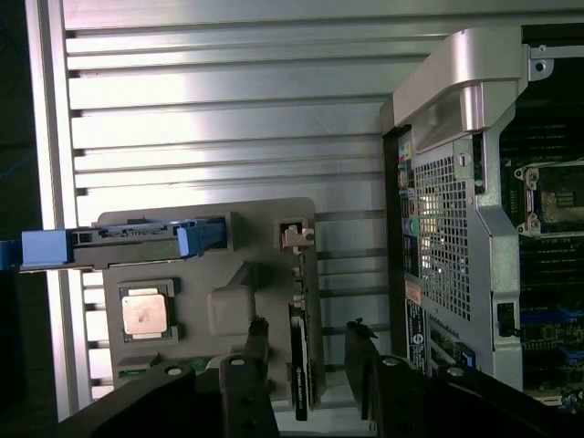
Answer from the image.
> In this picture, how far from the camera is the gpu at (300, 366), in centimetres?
29.5 cm
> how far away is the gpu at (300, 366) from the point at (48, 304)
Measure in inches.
10.7 in
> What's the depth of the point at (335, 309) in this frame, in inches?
14.8 in
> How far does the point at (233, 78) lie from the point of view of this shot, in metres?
0.367 m
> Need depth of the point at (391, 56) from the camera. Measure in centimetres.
36.7 cm
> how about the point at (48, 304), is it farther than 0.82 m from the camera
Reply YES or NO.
NO
